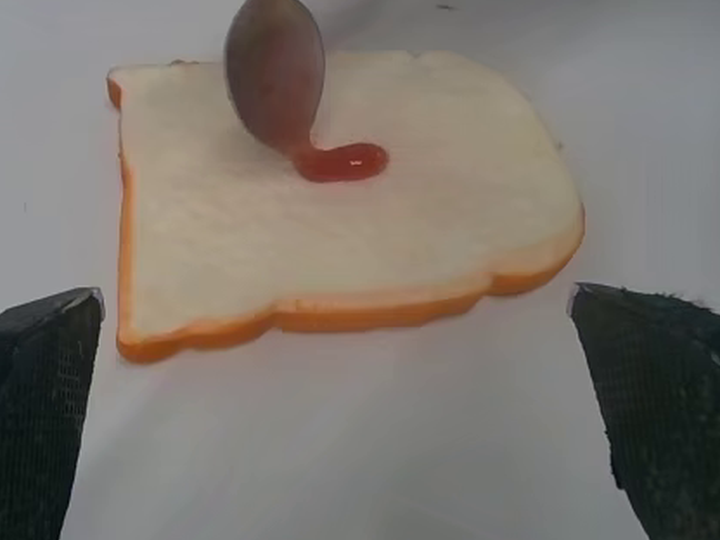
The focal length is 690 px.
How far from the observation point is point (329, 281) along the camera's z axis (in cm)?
18.5

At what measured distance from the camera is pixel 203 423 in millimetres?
170

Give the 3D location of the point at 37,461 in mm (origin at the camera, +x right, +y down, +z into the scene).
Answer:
(-35, 21, 72)

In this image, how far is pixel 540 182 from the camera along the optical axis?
8.39 inches

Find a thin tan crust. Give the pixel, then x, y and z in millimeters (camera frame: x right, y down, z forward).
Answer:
(378, 315), at (4, 12, 186)

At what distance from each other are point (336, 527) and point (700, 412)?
4.02 inches

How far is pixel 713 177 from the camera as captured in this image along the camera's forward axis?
0.776 feet

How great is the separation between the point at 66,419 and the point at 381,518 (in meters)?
0.096

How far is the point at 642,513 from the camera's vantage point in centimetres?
8.7

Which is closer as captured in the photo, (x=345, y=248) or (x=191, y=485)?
(x=191, y=485)

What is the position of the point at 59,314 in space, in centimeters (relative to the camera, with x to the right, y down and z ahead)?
(-3.8, 0.6, 8.3)

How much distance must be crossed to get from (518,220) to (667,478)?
0.422 feet

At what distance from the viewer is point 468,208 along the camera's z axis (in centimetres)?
20.5

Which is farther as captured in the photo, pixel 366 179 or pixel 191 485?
pixel 366 179

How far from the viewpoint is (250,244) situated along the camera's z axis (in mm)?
189

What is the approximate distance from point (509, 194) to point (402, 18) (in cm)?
10.6

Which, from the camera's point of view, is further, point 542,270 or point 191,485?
point 542,270

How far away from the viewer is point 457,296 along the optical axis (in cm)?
19.0
